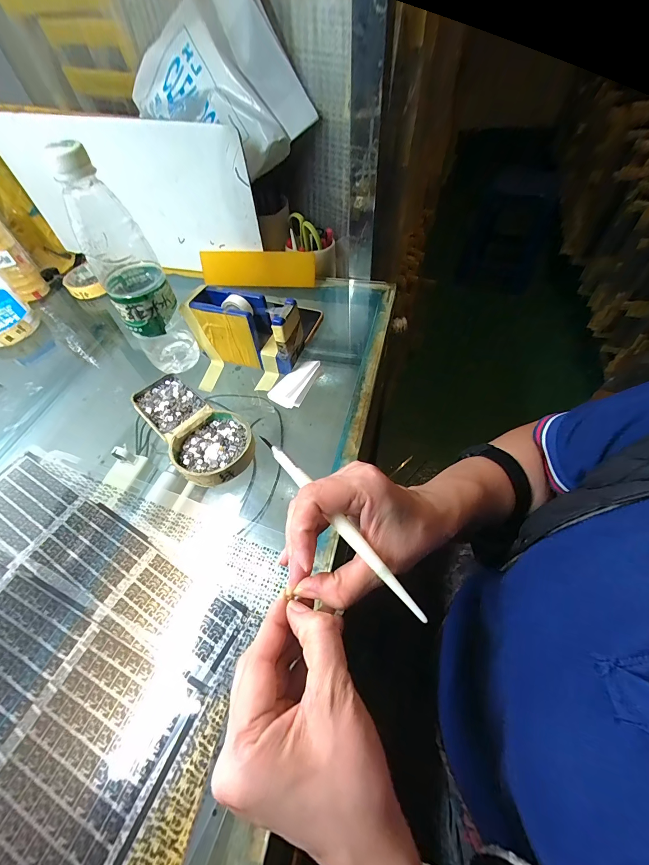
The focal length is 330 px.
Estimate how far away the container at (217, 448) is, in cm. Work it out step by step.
Edges: (178, 472), (249, 425)
Physical size across the line of sight ≈ 8.9 cm
Size in the image = √((249 − 178)² + (472 − 425)²) = 85 px
Distance from the camera = focal length × physical size / size in the image = 330 × 8.9 / 85 = 34.6 cm
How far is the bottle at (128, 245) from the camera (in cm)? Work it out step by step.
Edges: (52, 142), (189, 370)
Physical size across the line of sight ≈ 28.9 cm
Size in the image = √((189 − 52)² + (370 − 142)²) = 266 px
Distance from the camera = focal length × physical size / size in the image = 330 × 28.9 / 266 = 35.9 cm
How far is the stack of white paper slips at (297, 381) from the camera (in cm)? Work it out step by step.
Edges: (277, 404), (319, 362)
Physical size across the line of sight ≈ 7.2 cm
Size in the image = √((319 − 277)² + (404 − 362)²) = 59 px
Distance from the camera = focal length × physical size / size in the image = 330 × 7.2 / 59 = 40.3 cm
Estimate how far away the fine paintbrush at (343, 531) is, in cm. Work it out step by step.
Edges: (259, 437), (427, 618)
Physical size across the line of sight ≈ 15.3 cm
Size in the image = √((427 − 259)² + (618 − 437)²) = 247 px
Distance from the camera = focal length × physical size / size in the image = 330 × 15.3 / 247 = 20.4 cm
